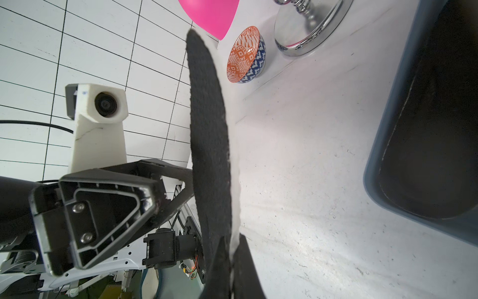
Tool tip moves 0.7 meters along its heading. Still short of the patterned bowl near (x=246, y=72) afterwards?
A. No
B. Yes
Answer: A
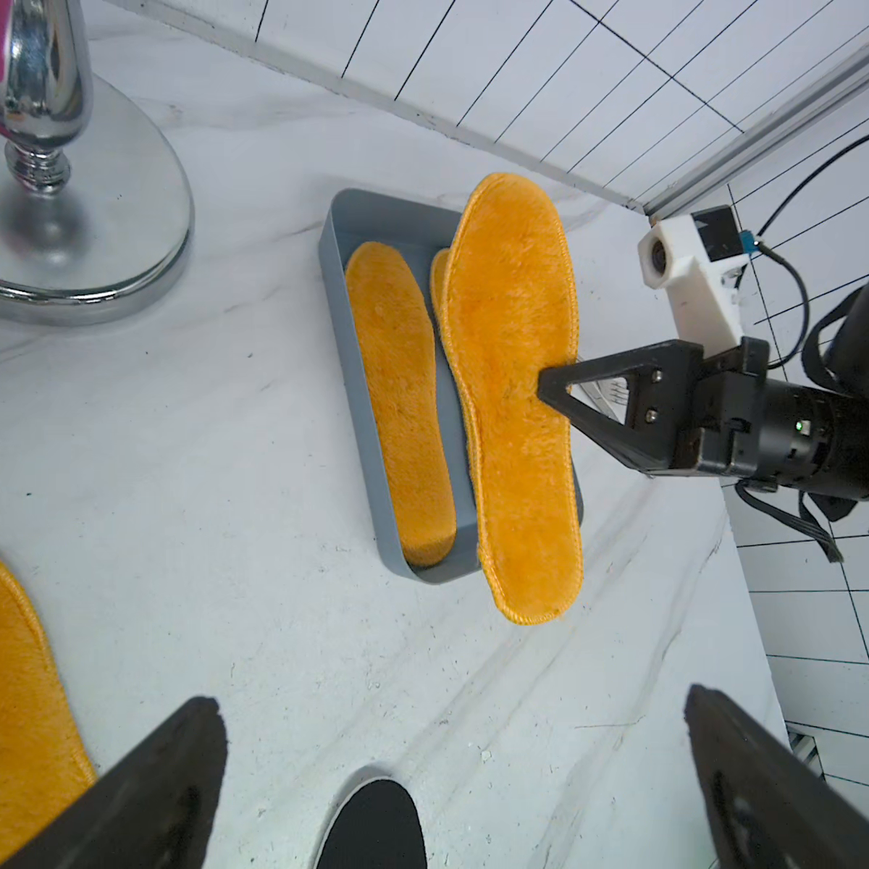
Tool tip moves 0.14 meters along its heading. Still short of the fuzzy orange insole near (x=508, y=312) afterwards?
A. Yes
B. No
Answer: A
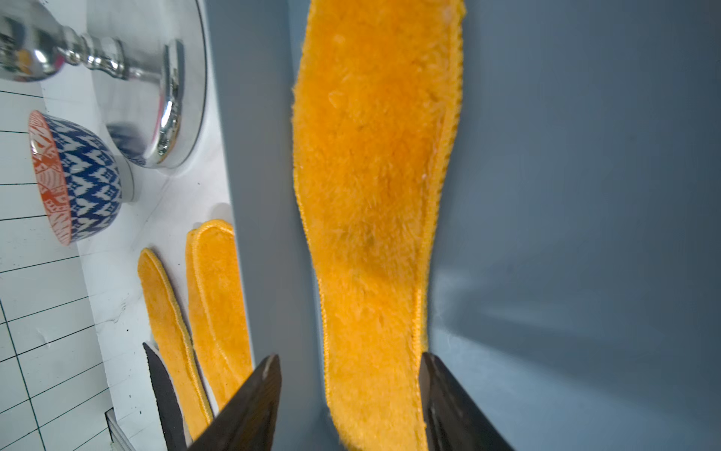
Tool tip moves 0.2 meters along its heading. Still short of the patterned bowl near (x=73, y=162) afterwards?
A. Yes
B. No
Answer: B
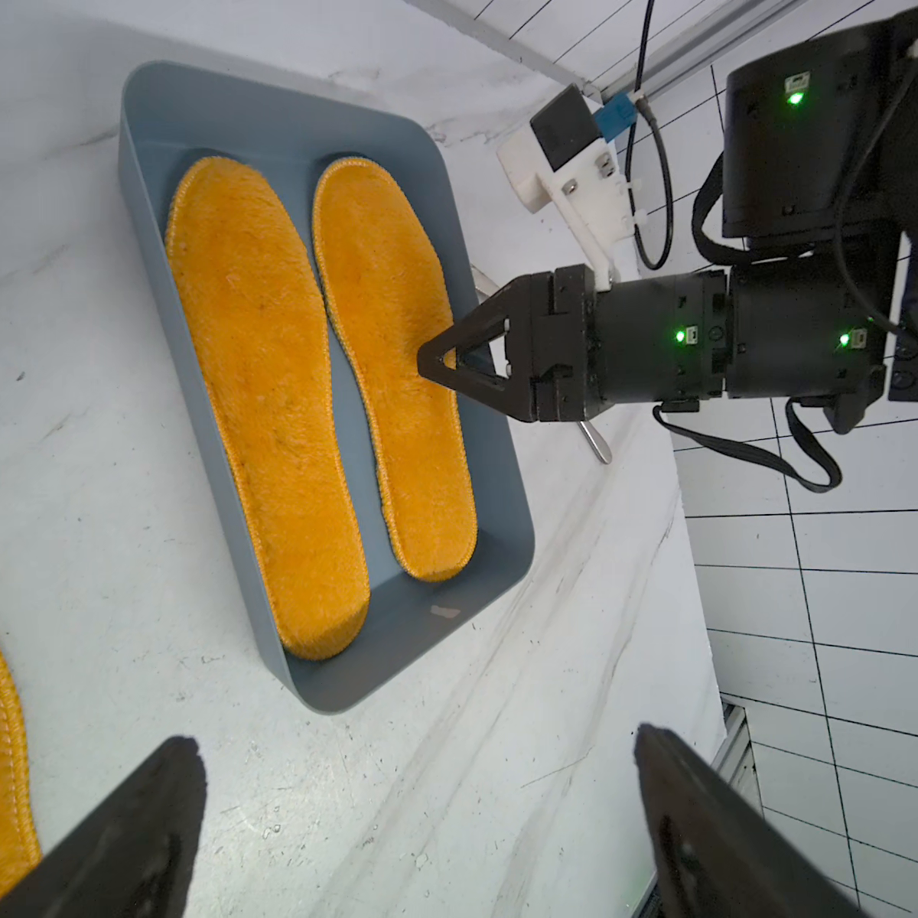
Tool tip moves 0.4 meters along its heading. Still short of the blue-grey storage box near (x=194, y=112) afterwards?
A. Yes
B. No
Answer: B
